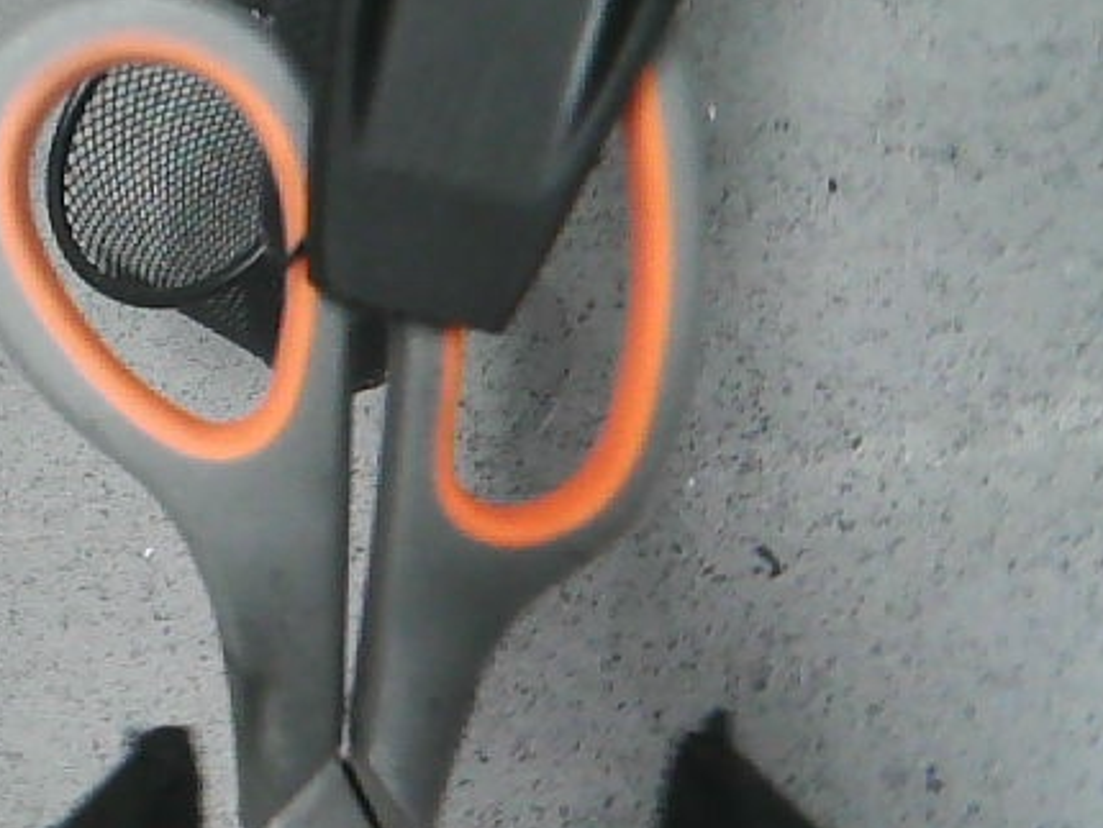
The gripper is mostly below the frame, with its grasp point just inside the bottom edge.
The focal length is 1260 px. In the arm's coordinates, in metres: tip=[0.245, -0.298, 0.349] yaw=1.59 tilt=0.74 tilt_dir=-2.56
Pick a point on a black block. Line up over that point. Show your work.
Black block: pixel (475, 103)
Going straight down, the gripper lands at: (803, 804)
Gap right in the picture ~ 0.010 m (measured in the arm's xy plane; from this camera angle, the point appears left of the landing spot)
Gap up in the picture ~ 0.062 m
Picture right, in the arm's axes = (cos(yaw), sin(yaw)) = (cos(1.59), sin(1.59)) = (-0.019, 1.000)
Picture up, in the arm's axes = (-sin(yaw), cos(yaw)) = (-1.000, -0.019)
Move = gap right * picture right + gap up * picture up = 0.010 * (-0.019, 1.000) + 0.062 * (-1.000, -0.019) = (-0.062, 0.009) m
Target = tip + move = (0.245, -0.298) + (-0.062, 0.009) = (0.183, -0.289) m
Distance to move = sqrt((-0.062)**2 + 0.009**2) = 0.063 m
Already lined up (within 0.02 m)? 0.063 >= 0.02, so no
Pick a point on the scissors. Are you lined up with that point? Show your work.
Scissors: pixel (283, 642)
Going straight down, the gripper lands at: (803, 804)
Gap right in the picture ~ -0.020 m
Gap up in the picture ~ 0.017 m
Picture right, in the arm's axes = (cos(yaw), sin(yaw)) = (cos(1.59), sin(1.59)) = (-0.019, 1.000)
Picture up, in the arm's axes = (-sin(yaw), cos(yaw)) = (-1.000, -0.019)
Move = gap right * picture right + gap up * picture up = -0.020 * (-0.019, 1.000) + 0.017 * (-1.000, -0.019) = (-0.017, -0.020) m
Target = tip + move = (0.245, -0.298) + (-0.017, -0.020) = (0.228, -0.318) m
Distance to move = sqrt((-0.017)**2 + (-0.020)**2) = 0.026 m
Lined up (within 0.02 m)? 0.026 >= 0.02, so no
